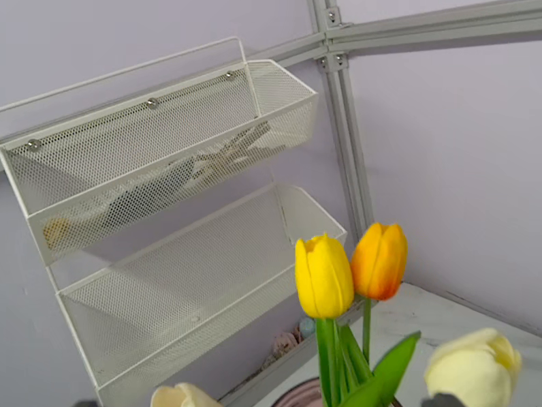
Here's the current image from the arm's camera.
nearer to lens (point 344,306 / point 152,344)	Point 344,306
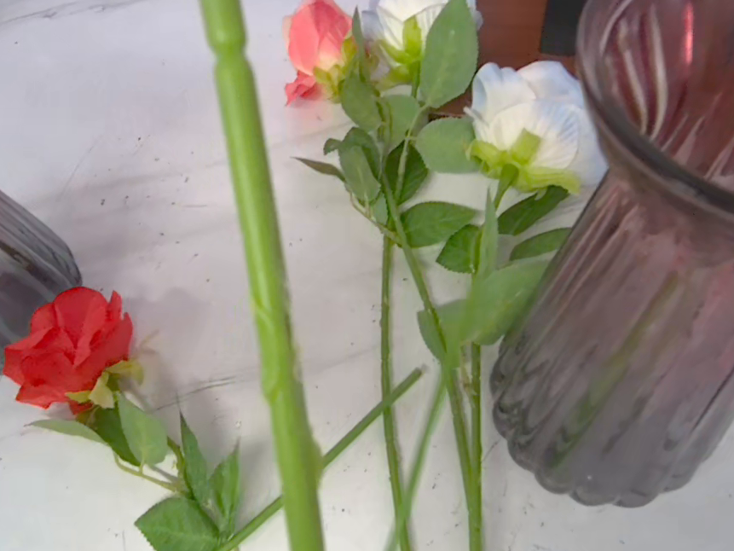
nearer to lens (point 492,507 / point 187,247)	Point 492,507
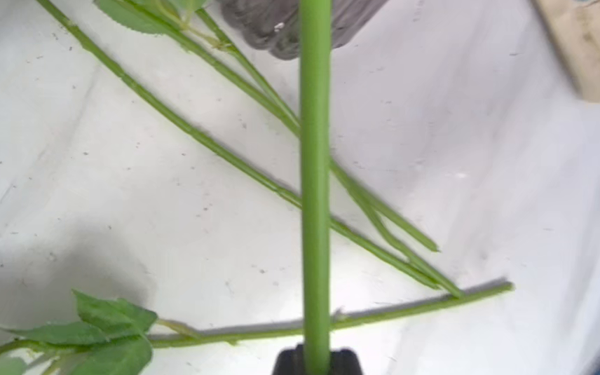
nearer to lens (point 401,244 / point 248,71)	Point 248,71
